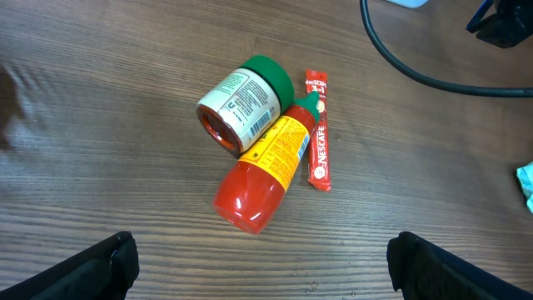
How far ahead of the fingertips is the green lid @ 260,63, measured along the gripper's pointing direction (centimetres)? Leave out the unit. 20.4
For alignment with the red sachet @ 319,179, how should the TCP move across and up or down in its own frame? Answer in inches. right: 2.5, then down: 4.0
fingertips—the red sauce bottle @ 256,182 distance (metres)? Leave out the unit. 0.151
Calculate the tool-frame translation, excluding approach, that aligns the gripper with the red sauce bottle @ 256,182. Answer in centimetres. left: 0.9, then down: 6.2
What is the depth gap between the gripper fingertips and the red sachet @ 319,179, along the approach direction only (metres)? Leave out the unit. 0.205
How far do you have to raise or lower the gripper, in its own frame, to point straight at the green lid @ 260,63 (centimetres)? up: 3.2
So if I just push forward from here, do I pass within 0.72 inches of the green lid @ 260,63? no
